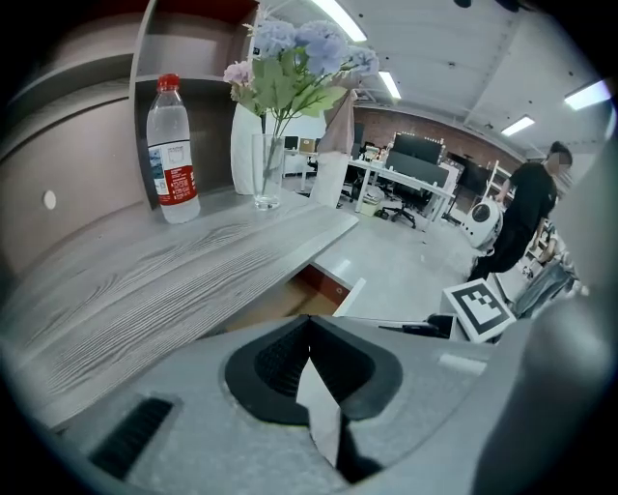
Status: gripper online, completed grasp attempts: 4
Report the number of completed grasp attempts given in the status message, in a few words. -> 4 grasp attempts
Need depth of the spot at (310, 289) from the camera. [centimetres] Format: JSON -> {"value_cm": 30.1}
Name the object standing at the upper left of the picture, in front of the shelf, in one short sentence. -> It is a clear plastic bottle with a red cap.
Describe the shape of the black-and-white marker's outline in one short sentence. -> The marker is square.
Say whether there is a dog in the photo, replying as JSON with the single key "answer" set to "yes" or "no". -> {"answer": "no"}
